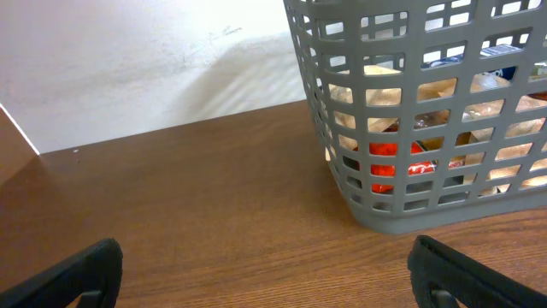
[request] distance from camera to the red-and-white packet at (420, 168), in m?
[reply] around 0.239 meters
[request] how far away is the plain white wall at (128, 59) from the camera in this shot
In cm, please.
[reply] around 55.8 centimeters
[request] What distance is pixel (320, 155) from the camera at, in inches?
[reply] around 17.2 inches
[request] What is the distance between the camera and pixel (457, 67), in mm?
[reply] around 169 millimeters
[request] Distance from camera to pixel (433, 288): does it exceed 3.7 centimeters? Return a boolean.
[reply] true
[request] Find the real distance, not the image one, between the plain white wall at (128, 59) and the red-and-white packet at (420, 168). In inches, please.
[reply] around 22.3 inches
